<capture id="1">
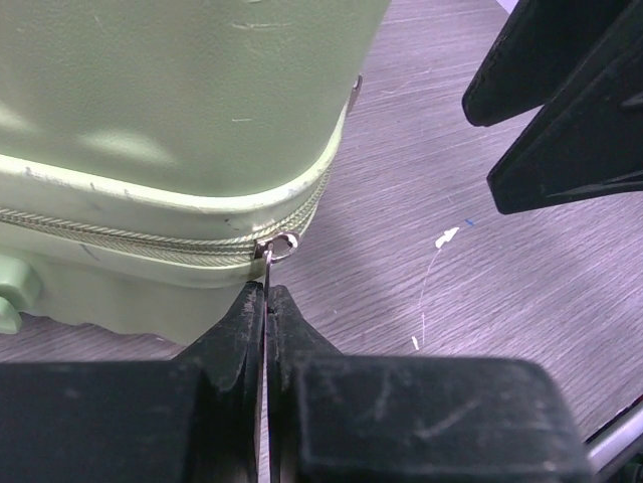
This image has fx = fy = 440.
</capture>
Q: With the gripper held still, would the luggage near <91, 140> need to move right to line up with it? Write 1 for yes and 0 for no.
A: 1
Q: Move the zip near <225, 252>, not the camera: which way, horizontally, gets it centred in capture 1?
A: right
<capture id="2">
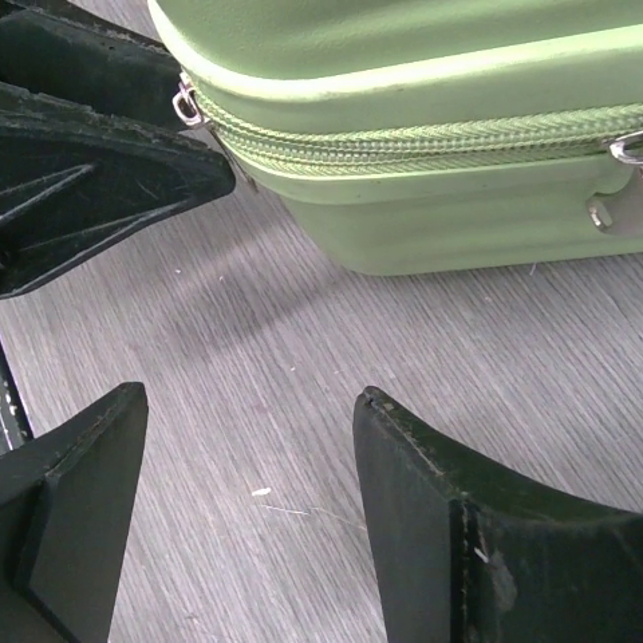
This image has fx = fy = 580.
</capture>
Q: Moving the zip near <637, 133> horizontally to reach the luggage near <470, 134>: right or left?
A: left
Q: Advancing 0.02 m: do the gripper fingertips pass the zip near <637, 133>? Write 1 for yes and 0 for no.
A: 1
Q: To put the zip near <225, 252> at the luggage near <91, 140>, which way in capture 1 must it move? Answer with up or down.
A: up
